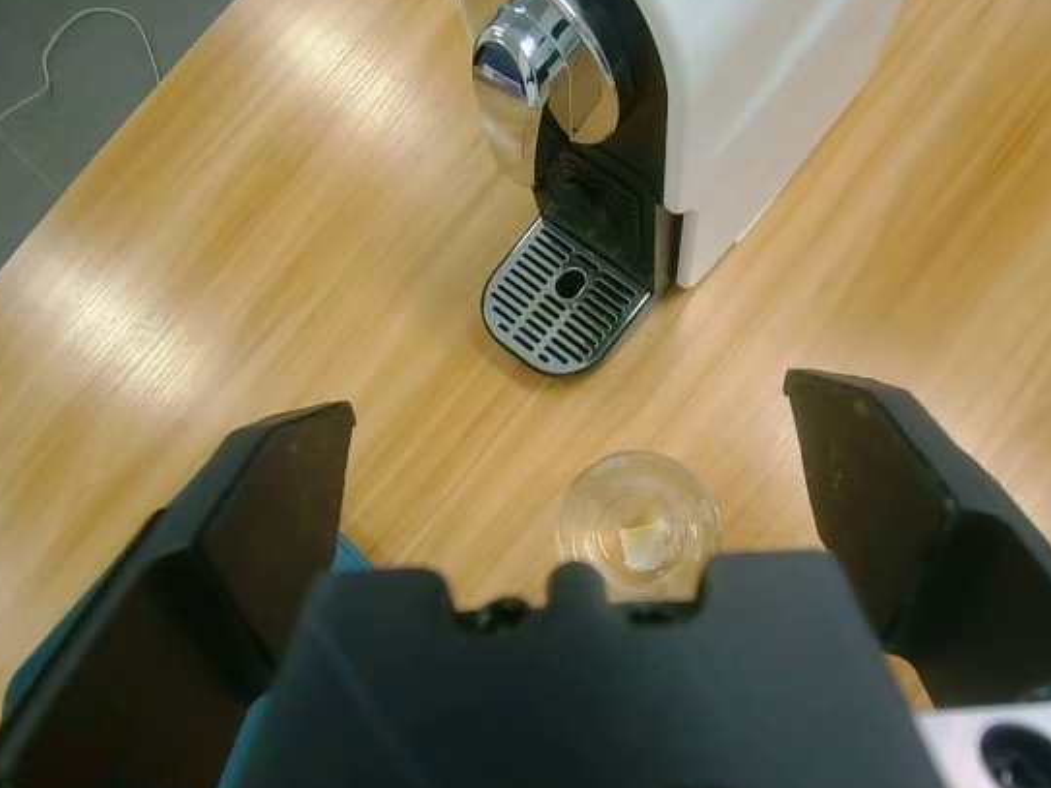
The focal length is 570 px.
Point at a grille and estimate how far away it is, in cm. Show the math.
Pixel: (562, 304)
Edges: (502, 265), (612, 344)
Apparent size = √((612 − 502)² + (344 − 265)²) = 135 px
Real size ≈ 8.1 cm
Distance from the camera = focal length × real size ÷ apparent size = 570 × 8.1 ÷ 135 = 34.2 cm
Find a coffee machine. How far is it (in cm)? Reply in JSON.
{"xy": [660, 82], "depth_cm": 17.5}
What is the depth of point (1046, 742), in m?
0.047
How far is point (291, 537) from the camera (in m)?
0.095
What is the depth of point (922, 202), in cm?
33.9
